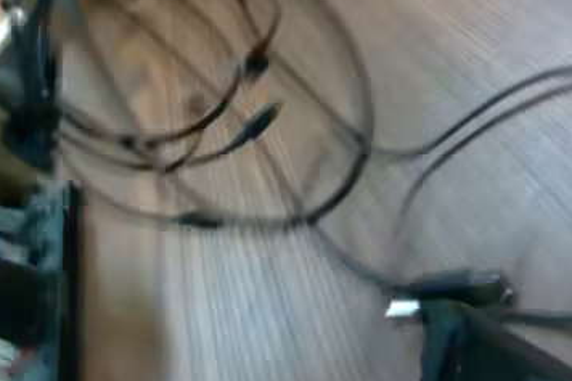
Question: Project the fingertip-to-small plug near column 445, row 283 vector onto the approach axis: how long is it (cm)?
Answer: 11.5

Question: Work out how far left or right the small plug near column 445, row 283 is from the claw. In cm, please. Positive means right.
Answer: 10.6

